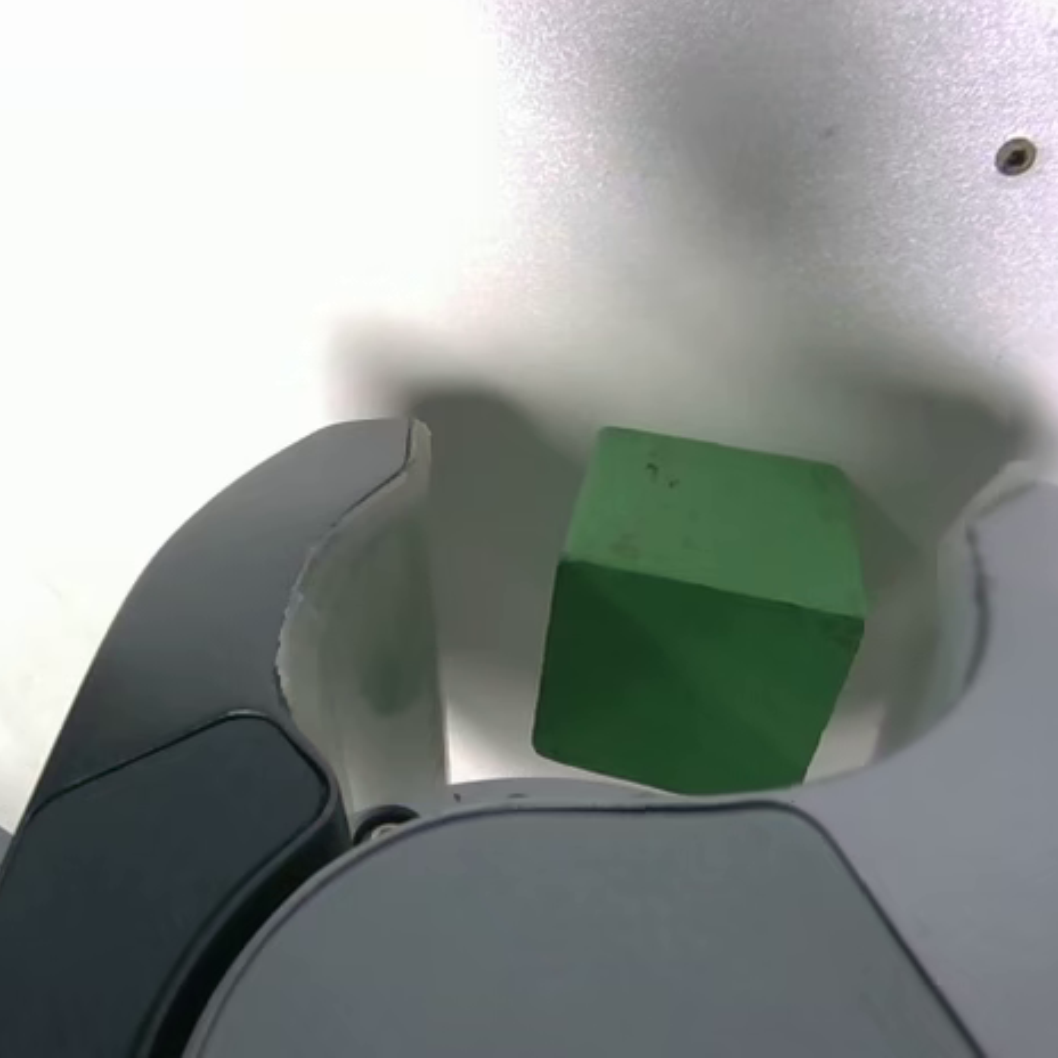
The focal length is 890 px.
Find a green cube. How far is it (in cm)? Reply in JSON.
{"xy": [707, 589], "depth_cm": 11.6}
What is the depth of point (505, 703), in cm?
19.3
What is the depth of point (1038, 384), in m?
0.13
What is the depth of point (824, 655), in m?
0.12
